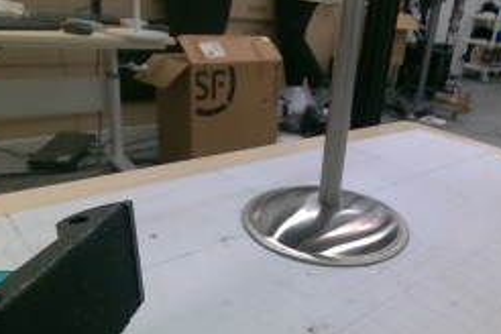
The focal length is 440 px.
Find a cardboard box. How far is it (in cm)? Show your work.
Pixel: (214, 88)
Edges: (158, 102), (282, 80)
Size in the image = sqrt((282 - 158)^2 + (102 - 80)^2) = 126 px
True size ≈ 59.3 cm
Distance from the camera = focal length * true size / size in the image = 440 * 59.3 / 126 = 207.1 cm
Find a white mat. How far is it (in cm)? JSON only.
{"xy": [447, 288], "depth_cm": 32.6}
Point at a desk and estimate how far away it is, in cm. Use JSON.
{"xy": [1, 37], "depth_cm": 125.9}
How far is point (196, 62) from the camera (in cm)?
179.4
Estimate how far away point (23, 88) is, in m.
1.735
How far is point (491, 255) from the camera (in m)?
0.379
